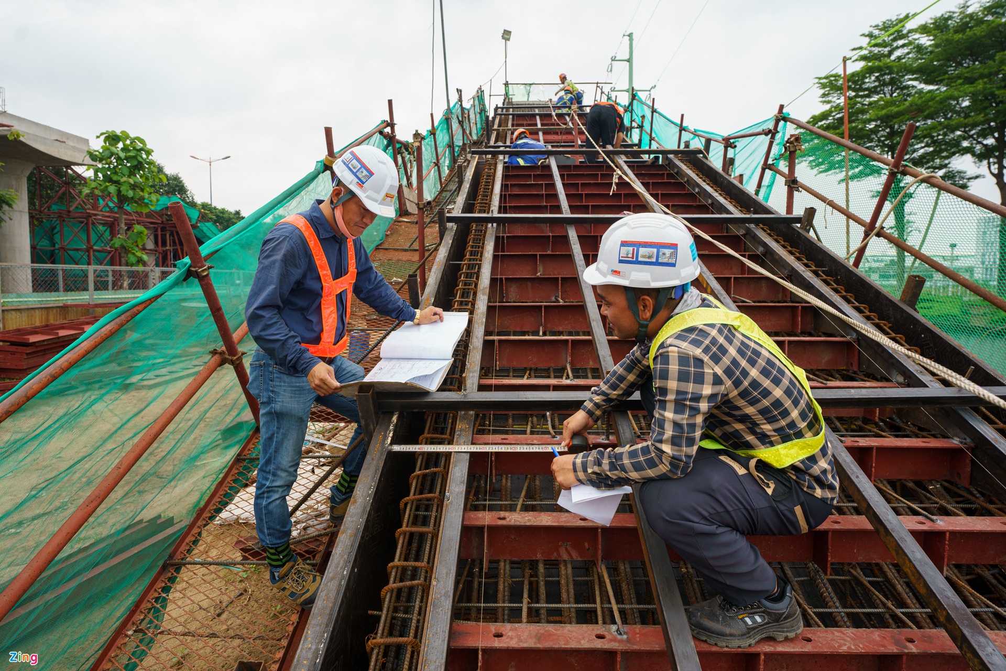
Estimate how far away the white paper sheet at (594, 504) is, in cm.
201.0
